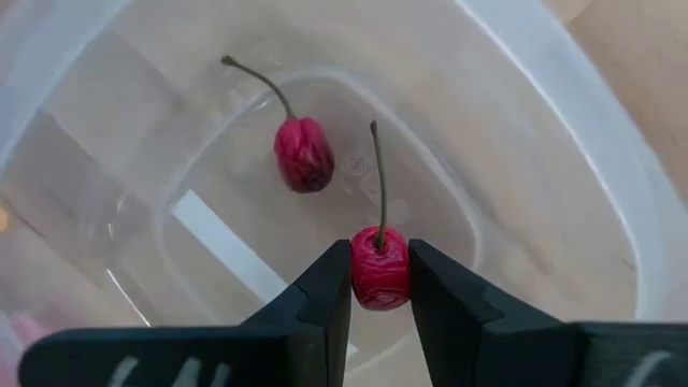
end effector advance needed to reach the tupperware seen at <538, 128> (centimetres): 2.5
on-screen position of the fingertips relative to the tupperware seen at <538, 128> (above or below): below
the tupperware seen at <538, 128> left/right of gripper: right
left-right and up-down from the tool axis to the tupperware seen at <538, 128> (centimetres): 5.5 to the right and 3.5 up
